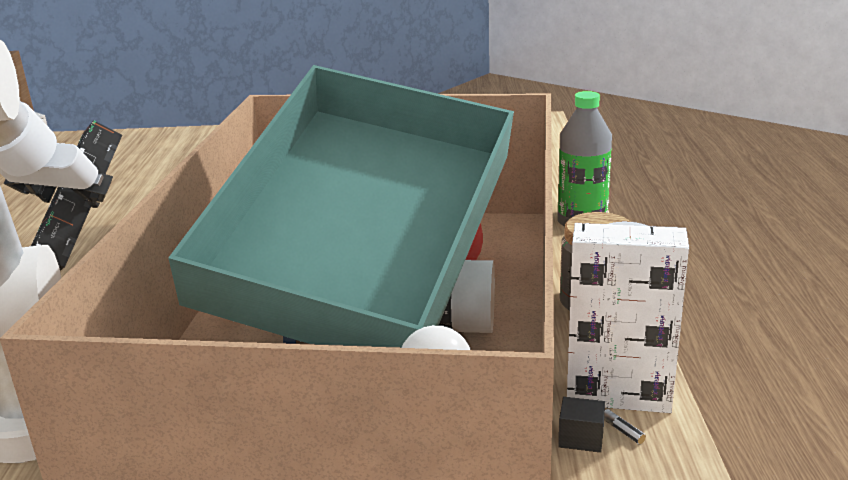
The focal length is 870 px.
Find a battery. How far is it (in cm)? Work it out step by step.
Location: (624, 427)
Opposite edges: (605, 414), (644, 440)
Span in the image = √((644 - 605)² + (440 - 414)²) = 47 px
Actual span ≈ 4.2 cm
Distance from the camera = focal length × actual span / span in the image = 870 × 4.2 / 47 = 77.7 cm
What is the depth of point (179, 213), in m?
0.928
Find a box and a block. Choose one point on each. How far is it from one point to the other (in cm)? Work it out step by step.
Box: at (626, 314), depth ≈ 75.3 cm
Block: at (581, 424), depth ≈ 73.7 cm
Difference in the image plane ≈ 10.1 cm
Depth difference = 75.3 - 73.7 = 1.6 cm
Distance = √(difference in the image plane² + depth difference²) = √(10.1² + 1.6²) = 10.2 cm
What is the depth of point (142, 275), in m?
0.845
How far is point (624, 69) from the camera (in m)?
4.361
